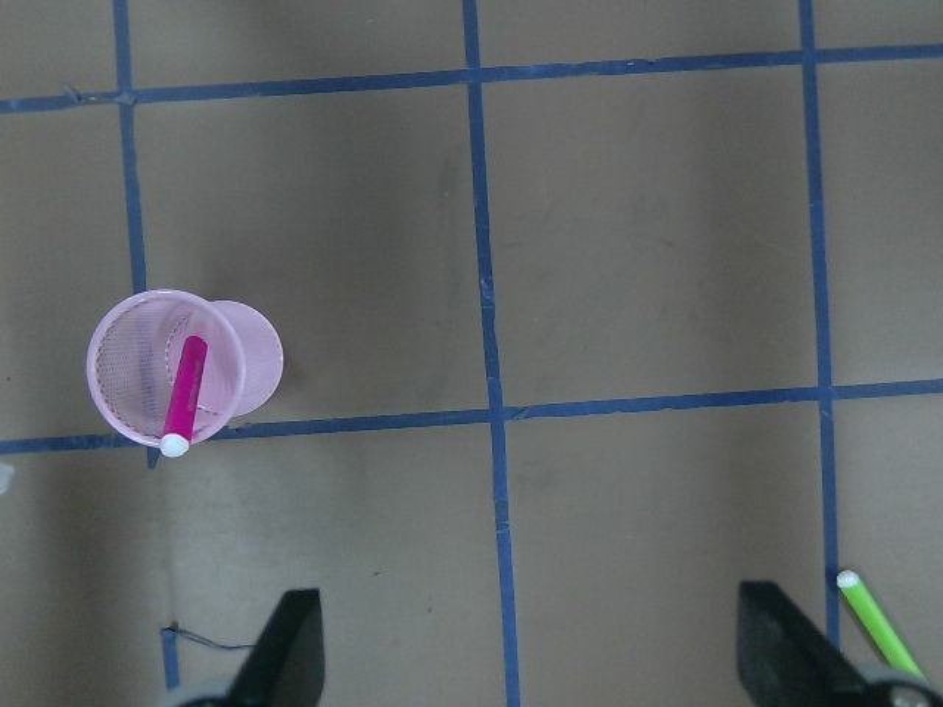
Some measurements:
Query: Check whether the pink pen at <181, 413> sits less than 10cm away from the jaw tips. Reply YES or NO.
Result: NO.
